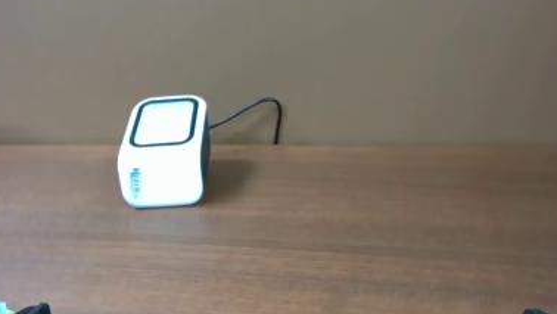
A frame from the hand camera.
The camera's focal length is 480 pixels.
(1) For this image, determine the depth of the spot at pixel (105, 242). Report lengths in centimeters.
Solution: The camera is 46.4 centimeters from the spot at pixel (105, 242).
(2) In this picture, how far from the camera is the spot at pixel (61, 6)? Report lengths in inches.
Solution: Approximately 24.6 inches.
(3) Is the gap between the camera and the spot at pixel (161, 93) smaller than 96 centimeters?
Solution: Yes.
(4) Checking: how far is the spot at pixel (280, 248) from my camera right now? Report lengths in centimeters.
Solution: Maybe 43.4 centimeters.
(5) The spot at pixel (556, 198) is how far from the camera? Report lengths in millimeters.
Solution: Roughly 471 millimeters.
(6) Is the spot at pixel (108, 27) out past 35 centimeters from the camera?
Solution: Yes.
